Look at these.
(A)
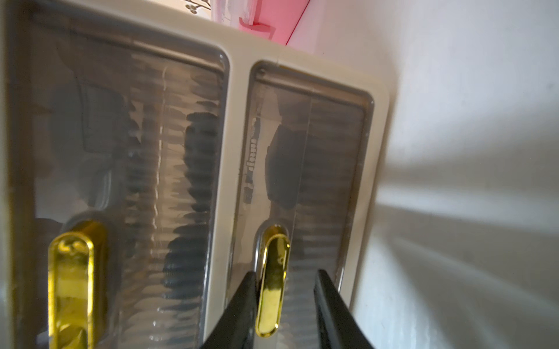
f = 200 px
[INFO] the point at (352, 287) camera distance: 10.9 centimetres
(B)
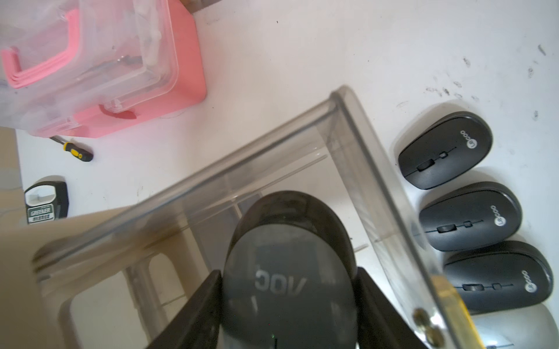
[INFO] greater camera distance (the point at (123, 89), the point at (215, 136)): the point at (215, 136)
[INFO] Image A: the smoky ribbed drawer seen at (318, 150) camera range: 9.2 centimetres
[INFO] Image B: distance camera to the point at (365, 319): 8.2 centimetres
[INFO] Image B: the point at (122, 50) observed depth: 20.5 centimetres
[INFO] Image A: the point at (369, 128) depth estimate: 9.5 centimetres
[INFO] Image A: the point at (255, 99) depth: 8.0 centimetres
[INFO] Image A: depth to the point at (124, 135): 7.2 centimetres
